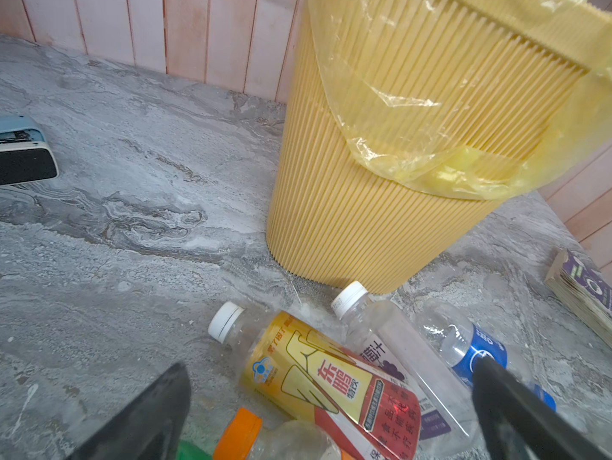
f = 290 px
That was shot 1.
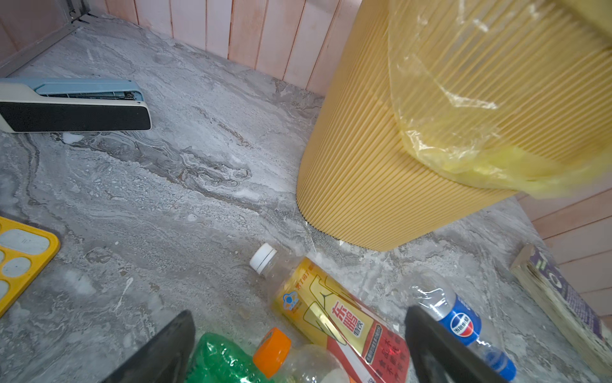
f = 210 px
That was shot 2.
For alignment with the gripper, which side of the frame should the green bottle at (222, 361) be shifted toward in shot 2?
right
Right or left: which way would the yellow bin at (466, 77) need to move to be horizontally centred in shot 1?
left
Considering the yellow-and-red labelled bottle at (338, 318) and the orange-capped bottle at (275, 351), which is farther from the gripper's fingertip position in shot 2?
the yellow-and-red labelled bottle
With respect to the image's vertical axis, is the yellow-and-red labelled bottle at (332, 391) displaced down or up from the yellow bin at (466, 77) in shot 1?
down
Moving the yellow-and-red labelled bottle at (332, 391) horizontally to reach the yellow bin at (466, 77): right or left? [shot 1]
right
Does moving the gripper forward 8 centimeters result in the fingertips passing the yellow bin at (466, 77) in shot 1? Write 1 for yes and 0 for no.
0
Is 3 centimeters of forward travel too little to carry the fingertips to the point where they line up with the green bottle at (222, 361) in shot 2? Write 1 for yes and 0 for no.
1
